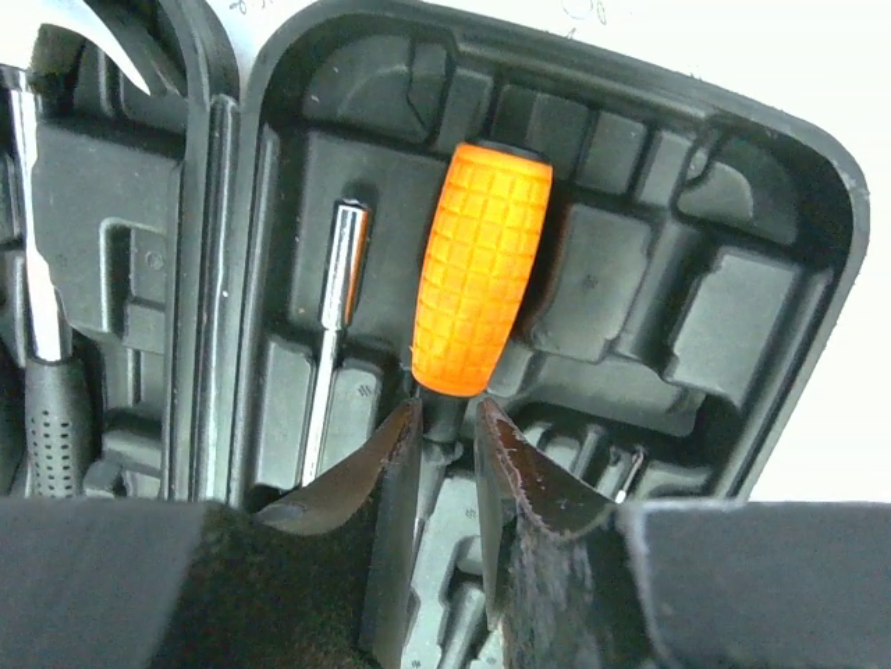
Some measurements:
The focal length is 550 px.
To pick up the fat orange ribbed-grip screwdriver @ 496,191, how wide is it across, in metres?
Approx. 0.025 metres.
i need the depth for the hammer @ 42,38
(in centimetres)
Approx. 12.5 centimetres.
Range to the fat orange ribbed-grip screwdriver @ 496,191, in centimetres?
Approx. 12.5 centimetres.
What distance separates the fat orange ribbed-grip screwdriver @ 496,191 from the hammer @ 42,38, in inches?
Approx. 4.4 inches.
